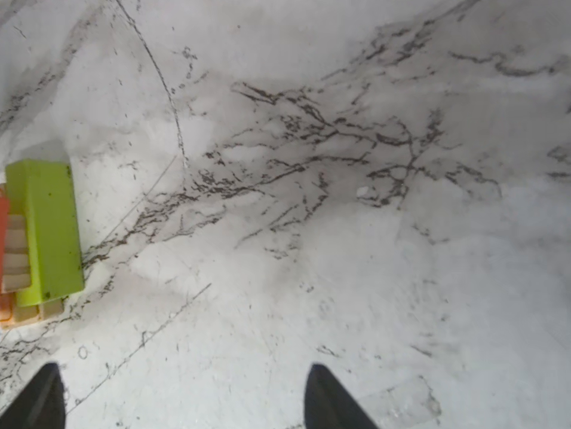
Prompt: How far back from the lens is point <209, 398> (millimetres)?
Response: 174 mm.

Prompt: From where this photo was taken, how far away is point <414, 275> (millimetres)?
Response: 158 mm.

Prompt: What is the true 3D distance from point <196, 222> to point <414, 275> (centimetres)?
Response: 8.4 cm.

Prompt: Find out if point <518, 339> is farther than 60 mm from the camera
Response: Yes.

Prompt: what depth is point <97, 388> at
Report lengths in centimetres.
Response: 18.4 cm.

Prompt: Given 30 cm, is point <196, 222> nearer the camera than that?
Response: Yes.

